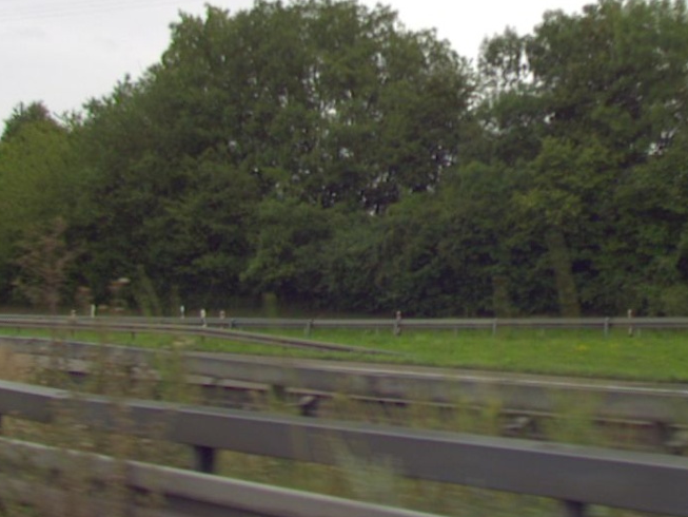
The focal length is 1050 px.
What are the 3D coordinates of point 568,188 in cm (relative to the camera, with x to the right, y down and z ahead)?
(992, -299, 4606)

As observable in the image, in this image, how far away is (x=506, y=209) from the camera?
4770cm

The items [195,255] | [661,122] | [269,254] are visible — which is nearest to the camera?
[661,122]

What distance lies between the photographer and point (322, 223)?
56.1m

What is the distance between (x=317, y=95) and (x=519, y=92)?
13.3m

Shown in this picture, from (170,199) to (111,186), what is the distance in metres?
3.30

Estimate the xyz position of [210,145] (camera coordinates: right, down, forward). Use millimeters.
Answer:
(-7458, -6136, 59061)

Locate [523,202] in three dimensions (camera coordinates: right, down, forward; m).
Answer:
(7.89, -2.40, 46.03)

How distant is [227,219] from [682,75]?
24.3 meters

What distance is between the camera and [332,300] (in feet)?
174

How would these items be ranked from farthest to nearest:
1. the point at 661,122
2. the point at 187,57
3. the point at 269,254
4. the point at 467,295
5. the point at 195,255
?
1. the point at 187,57
2. the point at 195,255
3. the point at 269,254
4. the point at 467,295
5. the point at 661,122

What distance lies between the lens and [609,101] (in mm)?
46355

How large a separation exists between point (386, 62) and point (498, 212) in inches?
591

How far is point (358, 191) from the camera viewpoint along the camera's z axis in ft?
181

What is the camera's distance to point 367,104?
189 feet

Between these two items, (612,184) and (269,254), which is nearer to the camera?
(612,184)

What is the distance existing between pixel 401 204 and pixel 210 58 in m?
16.5

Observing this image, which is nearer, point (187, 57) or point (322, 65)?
point (322, 65)

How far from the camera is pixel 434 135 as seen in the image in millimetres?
55368

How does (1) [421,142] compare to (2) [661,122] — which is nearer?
(2) [661,122]

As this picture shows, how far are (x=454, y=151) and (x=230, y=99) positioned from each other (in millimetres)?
14217

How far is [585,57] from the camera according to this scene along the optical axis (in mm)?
49587

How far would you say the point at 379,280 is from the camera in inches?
1958
